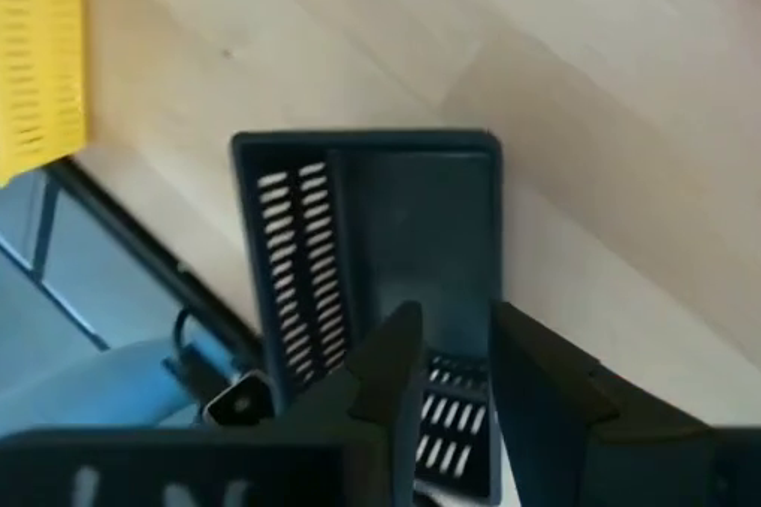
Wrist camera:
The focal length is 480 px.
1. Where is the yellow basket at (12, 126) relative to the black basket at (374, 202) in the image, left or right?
left
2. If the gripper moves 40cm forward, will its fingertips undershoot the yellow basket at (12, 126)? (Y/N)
N
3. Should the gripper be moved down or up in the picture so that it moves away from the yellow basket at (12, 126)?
down
